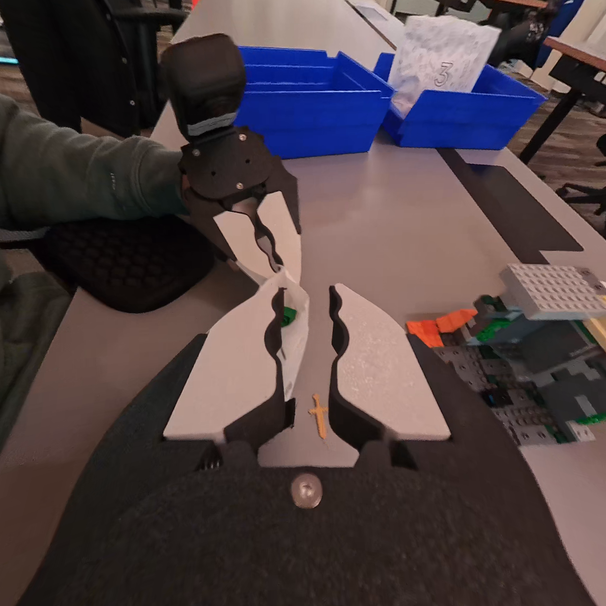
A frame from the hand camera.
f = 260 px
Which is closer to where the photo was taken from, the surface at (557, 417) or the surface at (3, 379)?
The surface at (3, 379)

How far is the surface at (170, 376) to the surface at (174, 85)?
Approx. 156 millimetres

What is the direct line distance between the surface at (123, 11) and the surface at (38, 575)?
Approx. 1304 millimetres

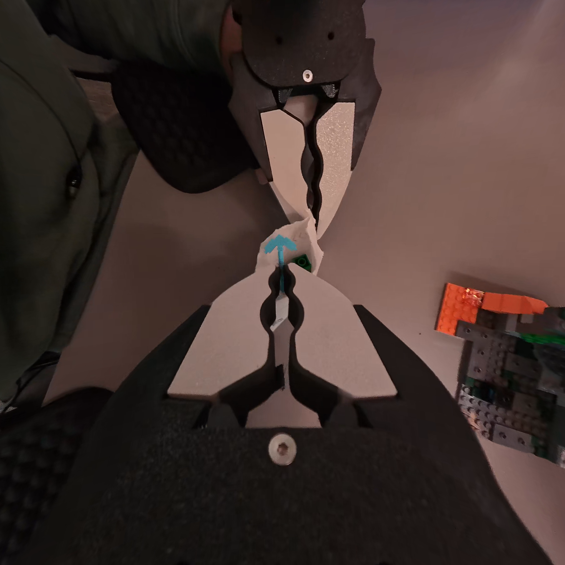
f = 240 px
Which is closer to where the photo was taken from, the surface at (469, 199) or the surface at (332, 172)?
The surface at (332, 172)

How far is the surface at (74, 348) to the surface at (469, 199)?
Approx. 423 millimetres

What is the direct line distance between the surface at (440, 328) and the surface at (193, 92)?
Approx. 338 millimetres

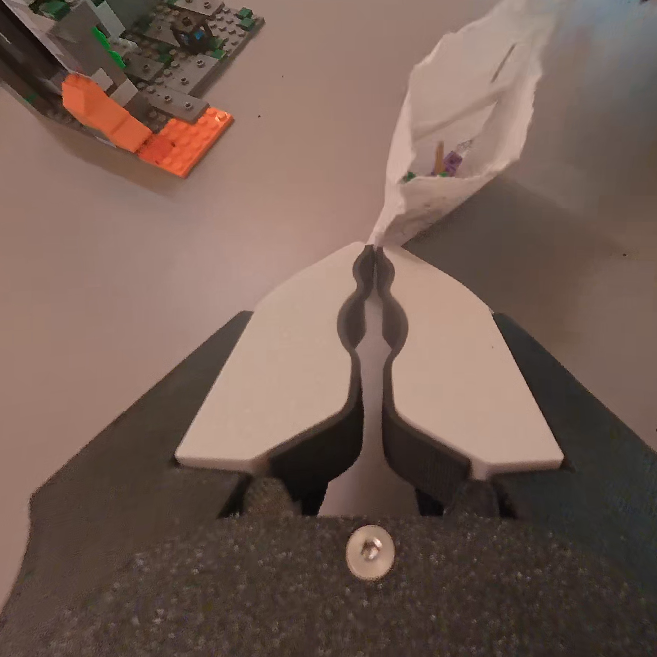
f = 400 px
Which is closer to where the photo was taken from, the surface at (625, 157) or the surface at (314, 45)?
The surface at (625, 157)

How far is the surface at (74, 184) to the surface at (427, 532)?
Approx. 266 millimetres

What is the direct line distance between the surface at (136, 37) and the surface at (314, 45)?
Approx. 122 millimetres

